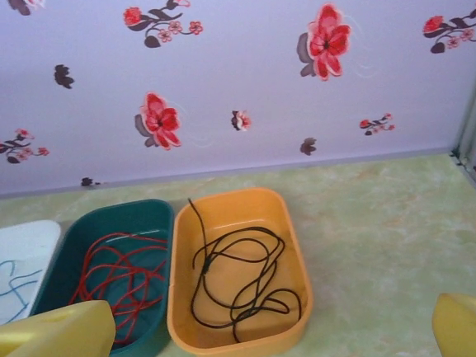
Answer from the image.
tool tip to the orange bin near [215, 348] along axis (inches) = 6.1
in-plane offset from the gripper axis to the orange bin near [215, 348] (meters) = left by 0.053, then down by 0.211
